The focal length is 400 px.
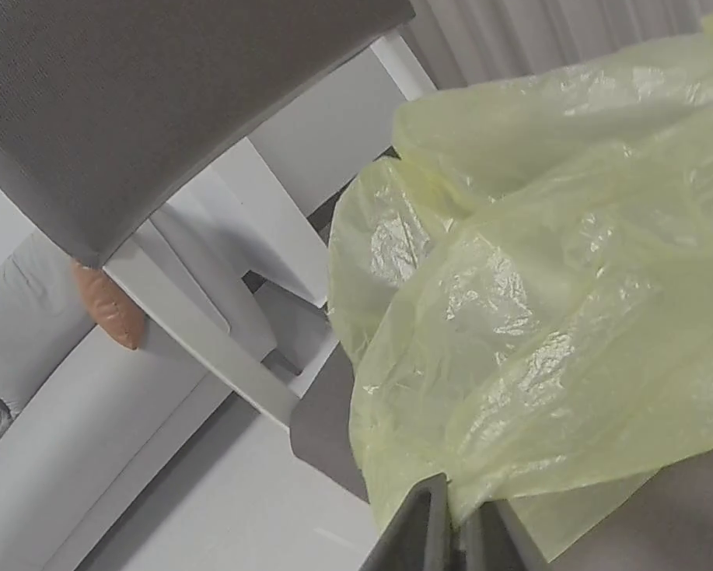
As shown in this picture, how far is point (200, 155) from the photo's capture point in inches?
9.64

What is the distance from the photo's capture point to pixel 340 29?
30.7cm

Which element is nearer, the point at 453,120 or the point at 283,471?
the point at 453,120

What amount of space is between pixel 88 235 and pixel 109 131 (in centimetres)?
5.9

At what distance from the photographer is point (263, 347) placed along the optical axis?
104.4 centimetres

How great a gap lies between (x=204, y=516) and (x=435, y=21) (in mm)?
2005

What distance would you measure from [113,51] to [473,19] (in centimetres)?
166.7

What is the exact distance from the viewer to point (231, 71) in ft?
0.832

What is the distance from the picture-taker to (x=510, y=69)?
57.88 inches

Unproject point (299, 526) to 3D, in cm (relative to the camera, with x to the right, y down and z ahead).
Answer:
(-13.0, 48.2, 75.5)

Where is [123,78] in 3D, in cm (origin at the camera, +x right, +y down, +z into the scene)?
(-14.5, -12.0, 21.5)

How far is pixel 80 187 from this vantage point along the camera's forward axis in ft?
0.673

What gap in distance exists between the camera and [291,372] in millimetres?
1169

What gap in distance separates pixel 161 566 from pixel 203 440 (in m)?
0.388

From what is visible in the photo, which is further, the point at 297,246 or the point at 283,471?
the point at 297,246

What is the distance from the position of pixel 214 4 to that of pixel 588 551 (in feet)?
1.229

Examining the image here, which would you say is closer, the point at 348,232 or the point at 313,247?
the point at 348,232

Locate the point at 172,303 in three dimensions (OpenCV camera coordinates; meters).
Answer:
(-0.125, 0.012, 0.268)

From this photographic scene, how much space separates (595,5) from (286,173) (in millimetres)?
1398

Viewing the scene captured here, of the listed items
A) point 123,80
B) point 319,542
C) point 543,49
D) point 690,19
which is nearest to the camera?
point 123,80

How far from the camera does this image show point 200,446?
1.174m

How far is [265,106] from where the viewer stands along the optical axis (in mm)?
270

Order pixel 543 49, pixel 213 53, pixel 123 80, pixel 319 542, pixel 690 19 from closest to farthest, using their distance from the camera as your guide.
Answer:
1. pixel 123 80
2. pixel 213 53
3. pixel 319 542
4. pixel 690 19
5. pixel 543 49
